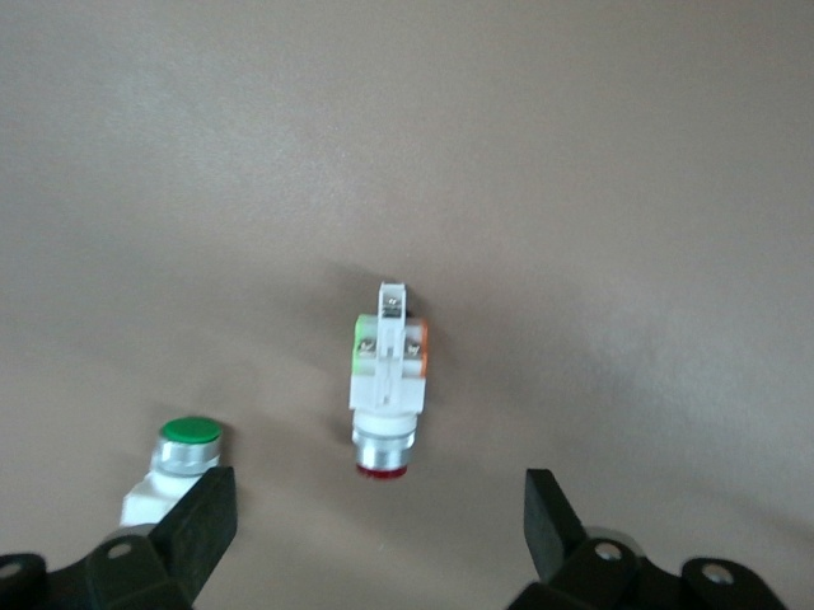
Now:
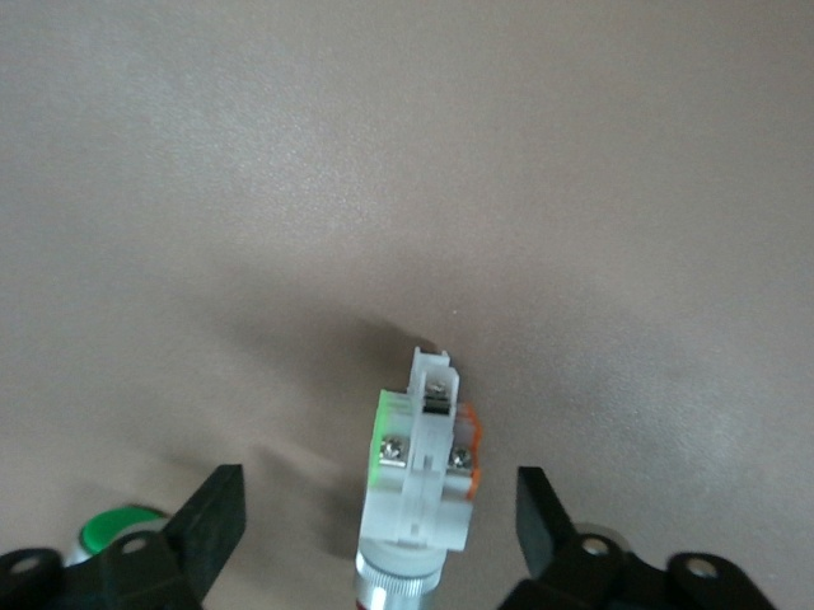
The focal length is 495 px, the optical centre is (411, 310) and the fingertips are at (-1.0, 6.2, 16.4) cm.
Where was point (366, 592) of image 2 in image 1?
[361, 453]
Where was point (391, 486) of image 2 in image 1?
[367, 371]
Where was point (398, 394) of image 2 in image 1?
[372, 315]
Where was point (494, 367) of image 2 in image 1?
[441, 292]
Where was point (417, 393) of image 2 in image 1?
[379, 307]
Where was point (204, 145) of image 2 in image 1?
[217, 153]
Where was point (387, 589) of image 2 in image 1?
[375, 447]
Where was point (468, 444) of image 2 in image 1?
[419, 339]
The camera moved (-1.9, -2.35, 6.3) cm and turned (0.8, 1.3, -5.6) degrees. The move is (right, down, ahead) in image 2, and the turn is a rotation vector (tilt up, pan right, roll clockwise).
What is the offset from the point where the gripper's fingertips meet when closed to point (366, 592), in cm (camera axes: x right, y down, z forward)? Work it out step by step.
Match in image 1: (361, 453)
Lens distortion: small
Corrected for the turn = (361, 453) rotated by (-0.8, -1.3, 5.6) degrees = (335, 455)
Parallax in y = 455 - 592 = -137 px
Pixels from centre = 455 - 310 = 145 px
Depth = (focal length · move down - pixels from centre · move ahead) / parallax = (495 · (-2.35) - 145 · 6.3) / (-137) = (-1163.25 - 913.5) / (-137) = -2076.75 / (-137) = 15.2 cm
Right of the camera = (x - centre x) · depth / focal length = (366 - 411) · 15.2 / 495 = -1.4 cm
Down from the camera = (y - centre y) · depth / focal length = (592 - 310) · 15.2 / 495 = 8.7 cm
From the fingertips = (right, down, depth) - fingertips = (-1.4, 8.7, 15.2) - (-1.0, 6.2, 16.4) = (-0.4, 2.5, -1.2) cm
If I closed now, would that point be between the fingertips? no
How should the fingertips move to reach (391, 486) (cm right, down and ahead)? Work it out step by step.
Match in image 1: (367, 371)
Lens distortion: small
Corrected for the turn = (367, 371) rotated by (-0.8, -1.3, 5.6) degrees = (349, 373)
Parallax in y = 373 - 486 = -113 px
Pixels from centre = 373 - 310 = 63 px
Depth = (focal length · move down - pixels from centre · move ahead) / parallax = (495 · (-2.35) - 63 · 6.3) / (-113) = (-1163.25 - 396.9) / (-113) = -1560.15 / (-113) = 13.8 cm
Right of the camera = (x - centre x) · depth / focal length = (391 - 411) · 13.8 / 495 = -0.6 cm
Down from the camera = (y - centre y) · depth / focal length = (486 - 310) · 13.8 / 495 = 4.9 cm
From the fingertips = (right, down, depth) - fingertips = (-0.6, 4.9, 13.8) - (-1.0, 6.2, 16.4) = (0.4, -1.3, -2.6) cm
If I closed now, would that point be between the fingertips? maybe
